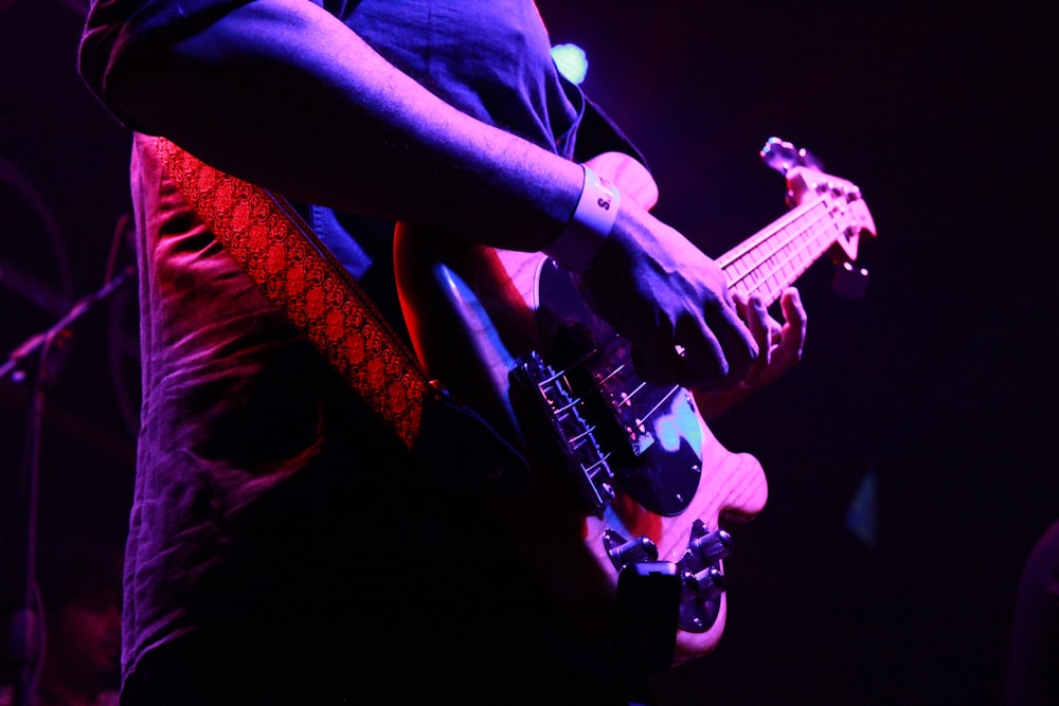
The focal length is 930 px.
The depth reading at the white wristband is 66.6 cm.
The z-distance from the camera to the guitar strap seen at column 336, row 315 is 66.0 cm.
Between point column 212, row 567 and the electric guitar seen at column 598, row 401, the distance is 31.0 cm.
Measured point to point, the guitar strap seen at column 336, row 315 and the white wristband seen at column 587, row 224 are 19.0 cm apart.
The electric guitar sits 73.9 cm from the camera.
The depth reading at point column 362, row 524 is 63.1 cm.
